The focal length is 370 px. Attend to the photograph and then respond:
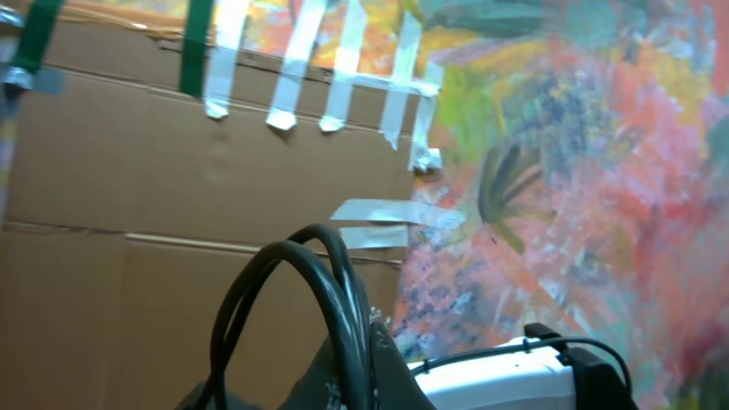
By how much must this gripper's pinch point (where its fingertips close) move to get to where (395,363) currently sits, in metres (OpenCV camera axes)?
(0.007, -0.004, -0.027)

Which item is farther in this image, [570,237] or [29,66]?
[570,237]

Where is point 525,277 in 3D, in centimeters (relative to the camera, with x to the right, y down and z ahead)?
(41.5, 18.6, 95.6)

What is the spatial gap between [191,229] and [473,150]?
0.67 m

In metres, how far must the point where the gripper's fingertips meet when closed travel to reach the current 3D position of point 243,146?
0.76

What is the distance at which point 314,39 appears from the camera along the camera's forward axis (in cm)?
81.5

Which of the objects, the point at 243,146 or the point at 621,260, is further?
the point at 621,260

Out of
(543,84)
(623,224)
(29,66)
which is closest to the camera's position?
(29,66)

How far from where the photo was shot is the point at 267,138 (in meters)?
0.80

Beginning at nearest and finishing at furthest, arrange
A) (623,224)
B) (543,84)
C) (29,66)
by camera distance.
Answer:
1. (29,66)
2. (543,84)
3. (623,224)

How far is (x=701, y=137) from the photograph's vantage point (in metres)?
1.08

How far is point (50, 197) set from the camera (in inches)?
27.91

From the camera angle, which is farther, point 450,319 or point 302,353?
point 450,319

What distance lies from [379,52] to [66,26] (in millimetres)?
627

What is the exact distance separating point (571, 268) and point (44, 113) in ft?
4.11

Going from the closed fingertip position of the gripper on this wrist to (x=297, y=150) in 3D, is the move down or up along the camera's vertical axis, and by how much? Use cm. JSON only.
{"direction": "up", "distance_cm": 15.3}

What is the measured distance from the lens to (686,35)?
1.05 meters

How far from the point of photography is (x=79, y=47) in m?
0.72

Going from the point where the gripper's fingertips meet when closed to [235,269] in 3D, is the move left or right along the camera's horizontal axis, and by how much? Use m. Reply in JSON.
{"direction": "left", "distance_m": 0.278}

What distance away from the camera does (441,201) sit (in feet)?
2.94

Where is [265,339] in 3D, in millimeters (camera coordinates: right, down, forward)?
(-220, 297, 814)

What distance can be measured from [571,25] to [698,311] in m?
0.93

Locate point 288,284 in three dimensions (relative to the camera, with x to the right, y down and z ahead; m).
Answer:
(-0.170, 0.174, 0.820)

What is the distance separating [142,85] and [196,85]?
10.2cm

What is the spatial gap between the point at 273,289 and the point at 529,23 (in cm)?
90.7

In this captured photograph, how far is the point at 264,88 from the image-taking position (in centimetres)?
79.5

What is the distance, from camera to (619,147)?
1.01m
